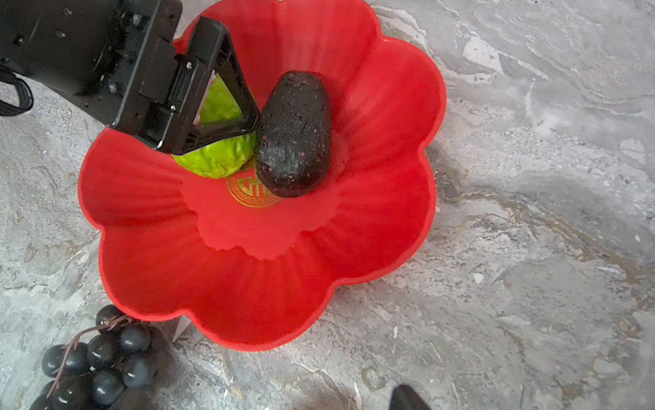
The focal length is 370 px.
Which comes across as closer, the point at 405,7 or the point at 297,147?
the point at 297,147

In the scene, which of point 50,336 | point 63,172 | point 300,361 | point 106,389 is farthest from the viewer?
point 63,172

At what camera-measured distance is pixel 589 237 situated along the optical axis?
9.67 inches

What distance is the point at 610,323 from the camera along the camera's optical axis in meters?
0.229

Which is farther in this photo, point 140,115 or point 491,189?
point 491,189

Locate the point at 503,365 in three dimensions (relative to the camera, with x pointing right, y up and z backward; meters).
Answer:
(0.095, -0.084, -0.225)

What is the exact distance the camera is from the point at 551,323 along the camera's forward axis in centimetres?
23.1

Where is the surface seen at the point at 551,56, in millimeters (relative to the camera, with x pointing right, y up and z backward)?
(157, 101, -294)

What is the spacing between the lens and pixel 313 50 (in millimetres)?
287

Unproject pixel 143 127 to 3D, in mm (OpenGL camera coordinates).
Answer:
(-92, 36, -168)

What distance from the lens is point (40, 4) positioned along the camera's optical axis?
0.416 feet

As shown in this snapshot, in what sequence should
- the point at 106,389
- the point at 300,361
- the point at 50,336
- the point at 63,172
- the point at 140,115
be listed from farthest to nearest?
1. the point at 63,172
2. the point at 50,336
3. the point at 300,361
4. the point at 106,389
5. the point at 140,115

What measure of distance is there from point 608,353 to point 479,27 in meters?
0.224

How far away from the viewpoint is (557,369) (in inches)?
8.77

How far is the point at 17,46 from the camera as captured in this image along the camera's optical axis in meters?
0.128

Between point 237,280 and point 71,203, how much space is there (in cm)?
19.0

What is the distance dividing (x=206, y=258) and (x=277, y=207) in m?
0.062

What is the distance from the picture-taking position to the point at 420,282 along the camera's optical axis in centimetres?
24.5

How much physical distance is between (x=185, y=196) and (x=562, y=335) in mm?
258

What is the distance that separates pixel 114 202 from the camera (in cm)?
24.5

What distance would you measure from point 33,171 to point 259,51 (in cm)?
25.1

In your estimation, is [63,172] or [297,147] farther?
[63,172]

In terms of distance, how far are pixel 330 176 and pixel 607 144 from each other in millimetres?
175
